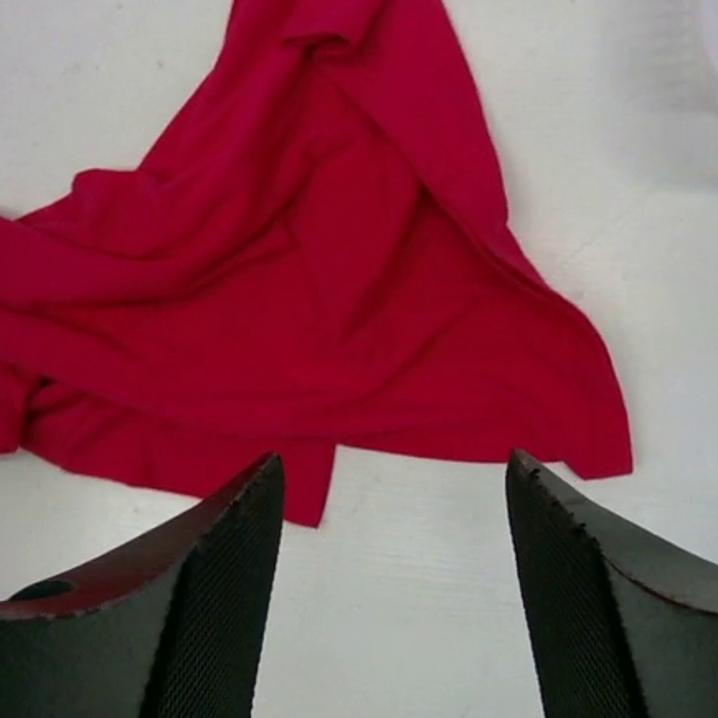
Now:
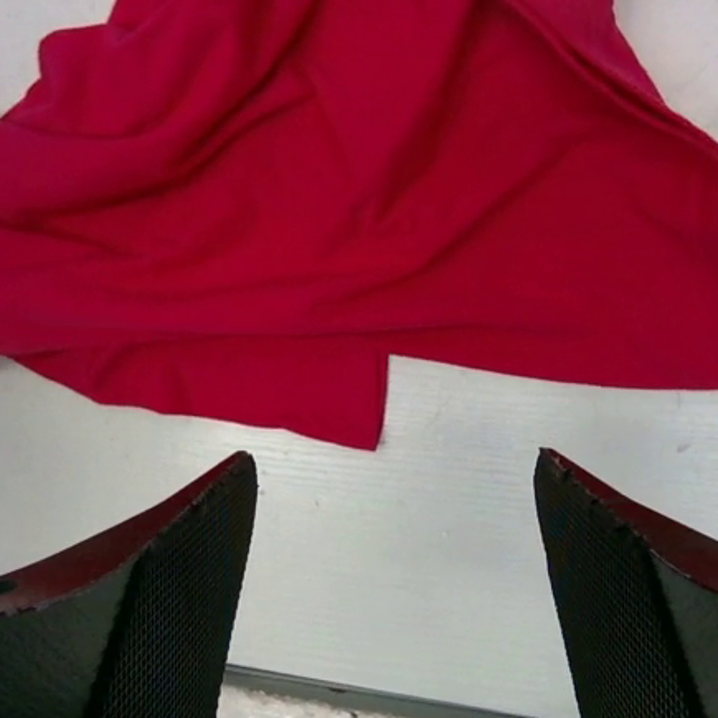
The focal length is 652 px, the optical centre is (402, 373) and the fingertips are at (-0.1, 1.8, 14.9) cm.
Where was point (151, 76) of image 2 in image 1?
[174, 217]
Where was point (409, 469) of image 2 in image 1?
[329, 554]
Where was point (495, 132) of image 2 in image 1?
[426, 290]
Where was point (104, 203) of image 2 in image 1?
[111, 306]
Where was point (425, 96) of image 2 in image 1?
[380, 260]
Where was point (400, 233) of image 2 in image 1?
[356, 356]
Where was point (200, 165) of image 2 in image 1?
[200, 287]
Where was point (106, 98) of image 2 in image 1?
[132, 227]
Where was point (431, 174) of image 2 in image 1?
[382, 315]
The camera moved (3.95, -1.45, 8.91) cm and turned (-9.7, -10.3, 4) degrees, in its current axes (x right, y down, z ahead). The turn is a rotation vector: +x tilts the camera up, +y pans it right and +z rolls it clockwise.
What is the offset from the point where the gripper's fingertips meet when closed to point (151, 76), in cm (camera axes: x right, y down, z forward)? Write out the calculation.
Same point in image 1: (174, 217)
Lens distortion: small
With the camera's turn undone = (174, 217) rotated by (9.7, 10.3, -4) degrees = (277, 117)
Disparity in x = 277 − 151 = 126 px
Pixels from centre = 277 − 402 = -125 px
Depth = (focal length × move right − pixels from centre × move ahead) ÷ disparity = (652 × 3.95 − (-125) × 8.91) ÷ 126 = (2575.4 − (-1113.75)) ÷ 126 = 3689.15 ÷ 126 = 29.3 cm
Right of the camera ≈ -11.5 cm
Down from the camera ≈ -13.5 cm
Offset = (right, down, depth) − fingertips = (-11.5, -13.5, 29.3) − (-0.1, 1.8, 14.9) = (-11.4, -15.3, 14.4) cm
Between the fingers? no
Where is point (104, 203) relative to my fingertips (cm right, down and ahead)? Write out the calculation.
Same point in image 1: (111, 306)
Lens distortion: small
With the camera's turn undone = (111, 306) rotated by (9.7, 10.3, -4) degrees = (229, 215)
Disparity in x = 229 − 104 = 125 px
Pixels from centre = 229 − 402 = -173 px
Depth = (focal length × move right − pixels from centre × move ahead) ÷ disparity = (652 × 3.95 − (-173) × 8.91) ÷ 125 = (2575.4 − (-1541.43)) ÷ 125 = 4116.83 ÷ 125 = 32.9 cm
Right of the camera ≈ -15.2 cm
Down from the camera ≈ -8.7 cm
Offset = (right, down, depth) − fingertips = (-15.2, -8.7, 32.9) − (-0.1, 1.8, 14.9) = (-15.1, -10.5, 18.0) cm
Between the fingers? no
